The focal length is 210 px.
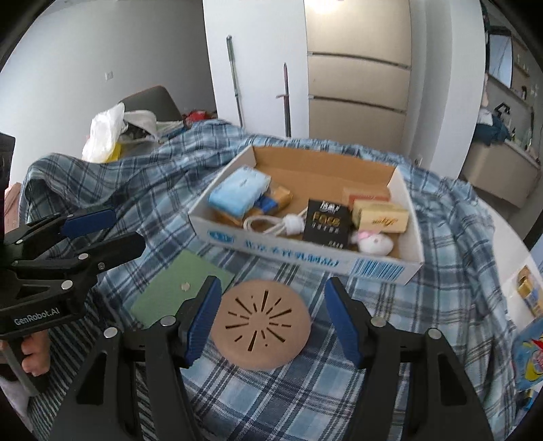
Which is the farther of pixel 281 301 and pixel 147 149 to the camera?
pixel 147 149

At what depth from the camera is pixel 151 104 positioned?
2.618ft

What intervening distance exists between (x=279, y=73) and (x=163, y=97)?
901 mm

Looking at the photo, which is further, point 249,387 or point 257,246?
point 257,246

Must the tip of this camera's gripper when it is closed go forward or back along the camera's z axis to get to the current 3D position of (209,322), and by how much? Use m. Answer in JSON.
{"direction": "back", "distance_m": 0.038}

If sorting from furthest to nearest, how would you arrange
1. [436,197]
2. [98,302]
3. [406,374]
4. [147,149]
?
[147,149] → [436,197] → [98,302] → [406,374]

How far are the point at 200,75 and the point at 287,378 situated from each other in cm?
371.4

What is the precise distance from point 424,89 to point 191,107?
3115 mm

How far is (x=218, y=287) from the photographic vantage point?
0.361ft

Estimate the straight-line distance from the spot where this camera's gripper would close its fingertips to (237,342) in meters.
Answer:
0.061

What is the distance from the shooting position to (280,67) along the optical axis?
123.0 centimetres

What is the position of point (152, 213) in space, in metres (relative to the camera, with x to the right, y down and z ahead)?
(-0.167, -0.018, 0.259)

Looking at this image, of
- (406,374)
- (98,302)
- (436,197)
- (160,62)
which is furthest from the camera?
(160,62)

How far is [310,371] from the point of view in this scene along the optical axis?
13.5cm

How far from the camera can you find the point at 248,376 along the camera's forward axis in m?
0.135

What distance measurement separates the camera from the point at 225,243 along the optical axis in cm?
22.0

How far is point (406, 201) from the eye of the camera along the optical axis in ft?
0.718

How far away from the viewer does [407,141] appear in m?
1.298

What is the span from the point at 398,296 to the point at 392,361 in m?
0.153

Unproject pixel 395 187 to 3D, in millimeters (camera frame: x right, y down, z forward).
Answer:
(181, -56, 261)

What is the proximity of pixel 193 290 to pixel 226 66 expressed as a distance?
5.937 ft

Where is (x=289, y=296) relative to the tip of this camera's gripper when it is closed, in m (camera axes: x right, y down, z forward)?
(0.014, 0.022, 0.039)

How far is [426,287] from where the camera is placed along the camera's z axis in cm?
17.3

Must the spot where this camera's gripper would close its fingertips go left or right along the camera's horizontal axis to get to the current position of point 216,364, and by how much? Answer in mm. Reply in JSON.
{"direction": "left", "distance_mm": 46}

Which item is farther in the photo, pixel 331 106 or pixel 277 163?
pixel 331 106

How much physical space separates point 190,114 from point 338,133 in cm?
245.7

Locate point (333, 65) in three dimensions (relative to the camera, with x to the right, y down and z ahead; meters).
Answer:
(0.304, -0.783, 0.761)
